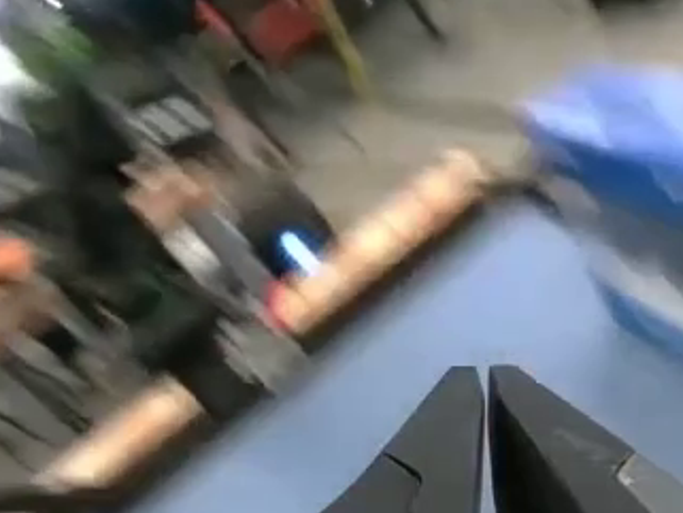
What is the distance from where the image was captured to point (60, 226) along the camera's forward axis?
0.517 metres

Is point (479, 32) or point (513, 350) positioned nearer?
point (513, 350)

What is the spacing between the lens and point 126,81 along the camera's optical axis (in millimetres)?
468

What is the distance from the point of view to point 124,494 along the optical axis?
652 mm

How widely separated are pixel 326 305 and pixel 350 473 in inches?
8.84

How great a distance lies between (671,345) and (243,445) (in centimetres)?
37.6

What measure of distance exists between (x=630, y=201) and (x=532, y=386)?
0.948 ft

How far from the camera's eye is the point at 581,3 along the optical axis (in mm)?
3406

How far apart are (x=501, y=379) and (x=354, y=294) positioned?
612 millimetres

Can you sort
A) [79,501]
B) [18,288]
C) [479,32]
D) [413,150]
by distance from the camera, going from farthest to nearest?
[479,32]
[413,150]
[18,288]
[79,501]

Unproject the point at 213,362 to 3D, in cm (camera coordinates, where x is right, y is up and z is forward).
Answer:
(-11.6, -9.9, 66.1)

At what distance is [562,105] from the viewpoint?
39.9 centimetres

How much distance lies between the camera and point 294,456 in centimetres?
57.3

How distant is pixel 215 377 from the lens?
66.3 cm

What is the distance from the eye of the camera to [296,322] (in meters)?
0.714

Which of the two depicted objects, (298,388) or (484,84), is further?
(484,84)

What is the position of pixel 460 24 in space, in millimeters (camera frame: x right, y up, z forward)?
(736, 1409, 4209)

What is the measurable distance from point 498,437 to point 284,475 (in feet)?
1.643

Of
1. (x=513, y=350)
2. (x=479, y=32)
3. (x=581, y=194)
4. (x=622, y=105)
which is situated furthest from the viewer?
(x=479, y=32)

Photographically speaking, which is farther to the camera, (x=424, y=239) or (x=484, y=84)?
(x=484, y=84)

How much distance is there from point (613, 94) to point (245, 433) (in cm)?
43.6

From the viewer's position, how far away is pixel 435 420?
8.3 centimetres

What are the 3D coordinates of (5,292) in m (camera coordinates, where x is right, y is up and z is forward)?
(-0.689, -0.077, 1.529)
